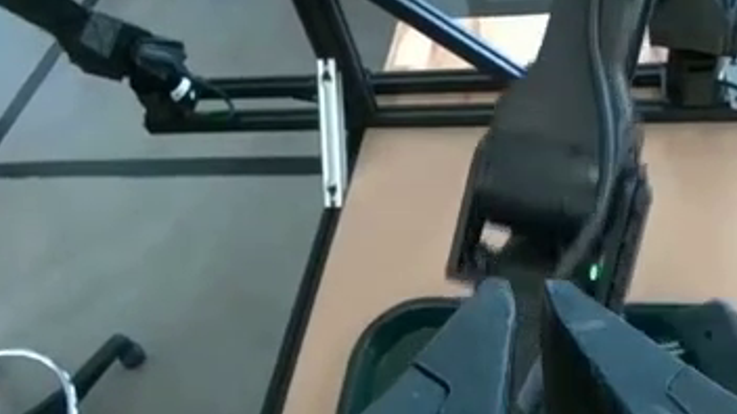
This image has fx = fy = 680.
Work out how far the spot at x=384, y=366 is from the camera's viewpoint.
61.7 centimetres.

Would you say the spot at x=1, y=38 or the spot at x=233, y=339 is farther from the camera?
The spot at x=1, y=38.

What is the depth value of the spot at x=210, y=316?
190.1 centimetres.

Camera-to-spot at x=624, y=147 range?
29.0 centimetres.

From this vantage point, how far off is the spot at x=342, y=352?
64.3 centimetres.

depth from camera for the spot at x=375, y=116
81.3 centimetres.

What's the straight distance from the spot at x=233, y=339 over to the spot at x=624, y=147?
164.3 centimetres.

